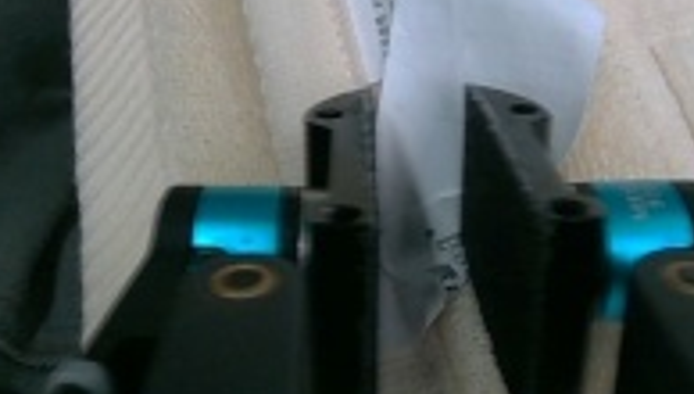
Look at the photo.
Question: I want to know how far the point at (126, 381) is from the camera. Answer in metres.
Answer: Around 0.068 m.

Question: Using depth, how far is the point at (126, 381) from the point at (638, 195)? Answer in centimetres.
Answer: 5.2 cm or so.

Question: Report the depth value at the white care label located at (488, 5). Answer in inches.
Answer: Approximately 4.3 in.

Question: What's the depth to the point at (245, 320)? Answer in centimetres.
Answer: Close to 6.2 cm.

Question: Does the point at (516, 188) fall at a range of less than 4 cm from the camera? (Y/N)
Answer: N

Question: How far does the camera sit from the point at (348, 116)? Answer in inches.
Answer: 3.7 in, roughly.

